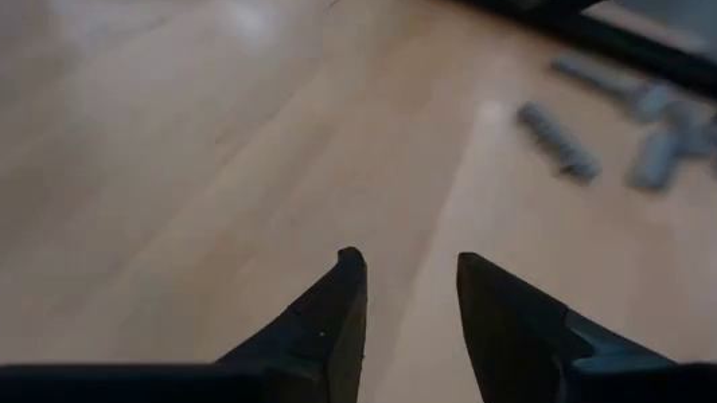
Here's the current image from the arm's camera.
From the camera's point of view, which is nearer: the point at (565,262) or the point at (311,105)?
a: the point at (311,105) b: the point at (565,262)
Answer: b: the point at (565,262)
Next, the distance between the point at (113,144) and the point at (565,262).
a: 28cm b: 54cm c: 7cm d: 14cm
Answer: a: 28cm
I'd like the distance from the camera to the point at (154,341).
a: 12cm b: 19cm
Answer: b: 19cm
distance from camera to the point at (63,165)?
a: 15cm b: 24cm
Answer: b: 24cm
